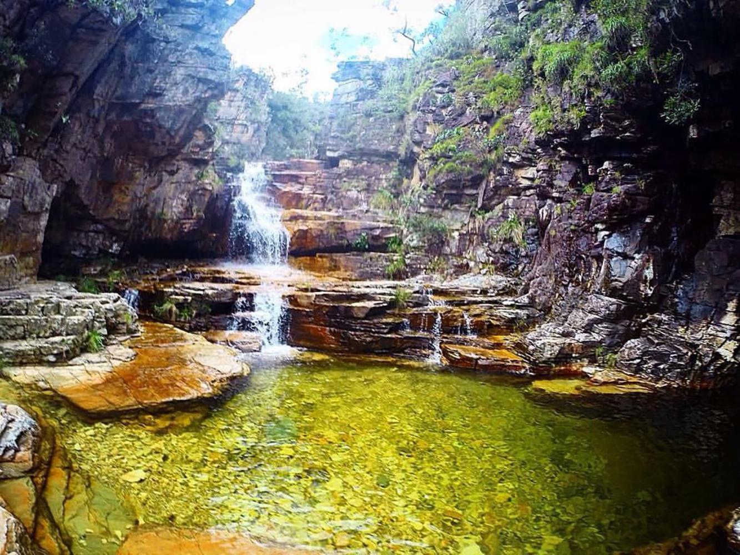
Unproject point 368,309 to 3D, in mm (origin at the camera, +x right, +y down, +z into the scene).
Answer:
(-40, 776, 11875)

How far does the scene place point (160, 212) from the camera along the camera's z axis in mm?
15922

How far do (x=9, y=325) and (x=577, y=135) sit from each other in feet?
41.1

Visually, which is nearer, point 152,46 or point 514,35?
point 152,46

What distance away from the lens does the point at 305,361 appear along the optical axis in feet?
35.2

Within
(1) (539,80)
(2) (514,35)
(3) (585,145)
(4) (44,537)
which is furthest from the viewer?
(2) (514,35)

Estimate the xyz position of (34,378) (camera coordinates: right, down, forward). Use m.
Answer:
(-4.84, 1.45, 7.05)

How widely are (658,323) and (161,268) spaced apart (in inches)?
547

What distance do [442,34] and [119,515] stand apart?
25.0 meters

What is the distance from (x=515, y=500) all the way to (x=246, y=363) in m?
5.97

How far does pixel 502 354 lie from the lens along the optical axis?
10812 mm

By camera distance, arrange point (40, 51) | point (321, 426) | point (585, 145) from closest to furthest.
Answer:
point (321, 426), point (40, 51), point (585, 145)

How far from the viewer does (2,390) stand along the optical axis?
20.9ft

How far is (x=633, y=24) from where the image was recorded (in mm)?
9500

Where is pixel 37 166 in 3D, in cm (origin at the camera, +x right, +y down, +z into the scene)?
(-788, -263, 1159)

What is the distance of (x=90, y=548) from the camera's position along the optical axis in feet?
13.4

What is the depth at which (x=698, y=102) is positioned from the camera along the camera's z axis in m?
8.92

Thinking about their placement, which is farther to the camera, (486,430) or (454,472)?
(486,430)

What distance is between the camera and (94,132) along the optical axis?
1339cm

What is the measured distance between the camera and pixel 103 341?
9.16 m

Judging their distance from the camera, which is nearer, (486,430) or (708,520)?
(708,520)

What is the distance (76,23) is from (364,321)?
8980 millimetres

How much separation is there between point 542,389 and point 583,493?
12.2 ft
